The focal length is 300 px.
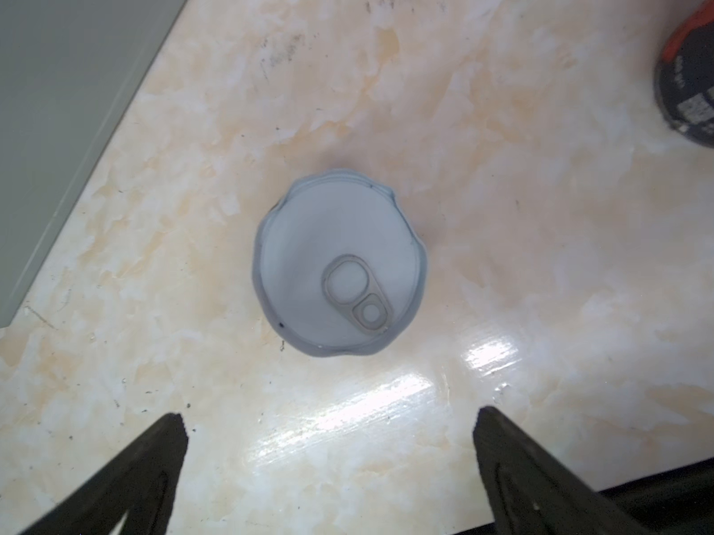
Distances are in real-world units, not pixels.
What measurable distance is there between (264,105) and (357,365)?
0.549 feet

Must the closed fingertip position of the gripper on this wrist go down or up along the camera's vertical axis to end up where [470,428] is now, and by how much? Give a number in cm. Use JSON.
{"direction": "down", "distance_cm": 4.0}

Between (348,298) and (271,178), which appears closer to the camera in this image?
(348,298)

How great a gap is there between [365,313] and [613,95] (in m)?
0.172

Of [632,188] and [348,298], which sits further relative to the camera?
[632,188]

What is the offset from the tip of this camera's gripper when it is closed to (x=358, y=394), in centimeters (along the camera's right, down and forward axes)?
(1.0, 2.7, 9.4)

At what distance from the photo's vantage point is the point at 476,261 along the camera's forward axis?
17.9cm

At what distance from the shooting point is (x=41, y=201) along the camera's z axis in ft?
0.597

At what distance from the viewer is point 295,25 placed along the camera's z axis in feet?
0.601

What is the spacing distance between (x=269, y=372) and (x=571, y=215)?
19.7 cm

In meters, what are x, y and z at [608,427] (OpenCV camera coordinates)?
(0.132, 0.079, 0.177)

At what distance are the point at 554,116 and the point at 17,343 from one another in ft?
1.318

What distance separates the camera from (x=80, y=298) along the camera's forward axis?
207 mm

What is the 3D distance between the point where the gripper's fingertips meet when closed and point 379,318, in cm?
4.9

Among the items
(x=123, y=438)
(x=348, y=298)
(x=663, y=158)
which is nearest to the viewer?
(x=348, y=298)

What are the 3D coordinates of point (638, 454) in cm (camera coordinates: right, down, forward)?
(14.5, 9.1, 17.7)

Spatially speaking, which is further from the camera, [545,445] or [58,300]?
[58,300]

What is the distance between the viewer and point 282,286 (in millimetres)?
136

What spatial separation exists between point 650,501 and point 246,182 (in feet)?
0.906

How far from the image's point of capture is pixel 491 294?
18.0 centimetres

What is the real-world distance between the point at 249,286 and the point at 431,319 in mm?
117

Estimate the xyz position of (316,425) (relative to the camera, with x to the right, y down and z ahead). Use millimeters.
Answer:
(-27, 94, 194)

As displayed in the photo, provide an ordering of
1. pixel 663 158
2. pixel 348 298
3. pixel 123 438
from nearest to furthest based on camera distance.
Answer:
1. pixel 348 298
2. pixel 663 158
3. pixel 123 438

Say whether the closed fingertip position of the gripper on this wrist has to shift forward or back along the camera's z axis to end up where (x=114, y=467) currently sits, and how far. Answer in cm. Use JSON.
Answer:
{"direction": "back", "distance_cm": 2.9}

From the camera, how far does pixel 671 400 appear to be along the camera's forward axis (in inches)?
6.84

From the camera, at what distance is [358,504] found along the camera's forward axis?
0.633 feet

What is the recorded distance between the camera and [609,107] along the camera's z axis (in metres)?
0.169
